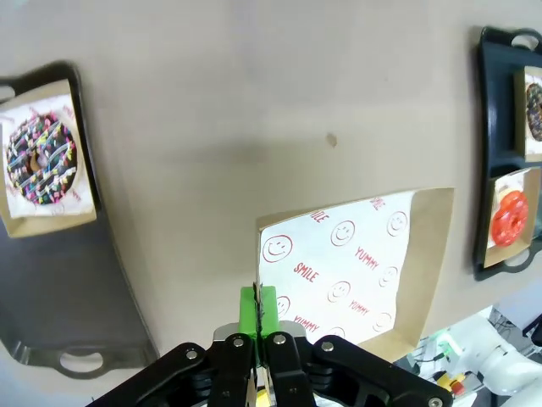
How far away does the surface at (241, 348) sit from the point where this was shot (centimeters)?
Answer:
9.5
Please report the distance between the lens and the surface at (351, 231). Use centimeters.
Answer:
17.0
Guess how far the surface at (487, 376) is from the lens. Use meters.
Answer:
0.521
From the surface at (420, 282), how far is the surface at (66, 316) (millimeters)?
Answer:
422
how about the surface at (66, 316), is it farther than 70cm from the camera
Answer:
nope
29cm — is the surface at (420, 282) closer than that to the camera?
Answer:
yep
